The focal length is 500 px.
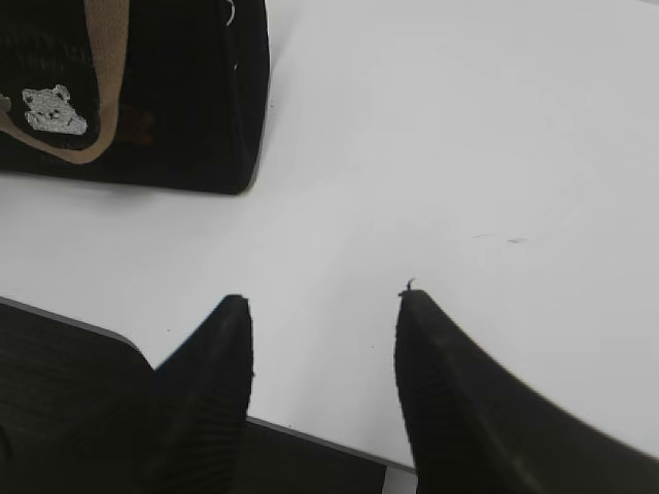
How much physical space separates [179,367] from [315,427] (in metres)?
0.256

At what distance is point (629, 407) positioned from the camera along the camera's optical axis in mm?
342

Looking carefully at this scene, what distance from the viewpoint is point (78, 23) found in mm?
275

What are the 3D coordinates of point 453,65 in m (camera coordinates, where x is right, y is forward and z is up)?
(0.121, 0.505, 0.162)

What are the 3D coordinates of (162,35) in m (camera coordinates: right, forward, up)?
(-0.096, 0.287, 0.109)

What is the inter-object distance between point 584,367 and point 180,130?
0.321 meters

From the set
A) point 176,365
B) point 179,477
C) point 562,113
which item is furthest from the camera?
point 562,113

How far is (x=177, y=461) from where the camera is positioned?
61 mm

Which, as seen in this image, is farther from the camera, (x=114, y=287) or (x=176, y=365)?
(x=114, y=287)

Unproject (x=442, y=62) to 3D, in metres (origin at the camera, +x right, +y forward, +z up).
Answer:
(0.110, 0.506, 0.166)

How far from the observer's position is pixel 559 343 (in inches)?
14.23

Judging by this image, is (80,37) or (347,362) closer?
(80,37)

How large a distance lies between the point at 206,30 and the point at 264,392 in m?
0.224

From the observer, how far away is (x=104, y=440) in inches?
2.55

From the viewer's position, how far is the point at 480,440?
0.066 meters

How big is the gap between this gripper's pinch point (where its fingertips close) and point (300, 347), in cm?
23.1

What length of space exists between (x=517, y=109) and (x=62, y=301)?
0.416 metres

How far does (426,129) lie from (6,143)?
33.1 centimetres

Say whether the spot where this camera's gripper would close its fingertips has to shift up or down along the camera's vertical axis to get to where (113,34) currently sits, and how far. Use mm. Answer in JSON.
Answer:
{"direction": "up", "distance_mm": 131}

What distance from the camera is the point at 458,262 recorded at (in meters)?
0.388

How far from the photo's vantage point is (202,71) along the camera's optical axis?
0.308m

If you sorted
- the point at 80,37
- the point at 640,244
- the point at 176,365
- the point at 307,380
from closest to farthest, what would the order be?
the point at 176,365, the point at 80,37, the point at 307,380, the point at 640,244

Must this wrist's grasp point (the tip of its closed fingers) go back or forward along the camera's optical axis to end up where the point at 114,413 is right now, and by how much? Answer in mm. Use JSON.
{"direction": "back", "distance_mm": 48}

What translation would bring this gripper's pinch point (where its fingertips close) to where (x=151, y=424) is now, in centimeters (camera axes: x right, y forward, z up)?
(-2.3, -5.3, -0.1)

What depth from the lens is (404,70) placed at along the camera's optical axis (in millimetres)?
495

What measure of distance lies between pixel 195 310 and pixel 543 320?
249 mm

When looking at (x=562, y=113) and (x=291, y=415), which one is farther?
(x=562, y=113)
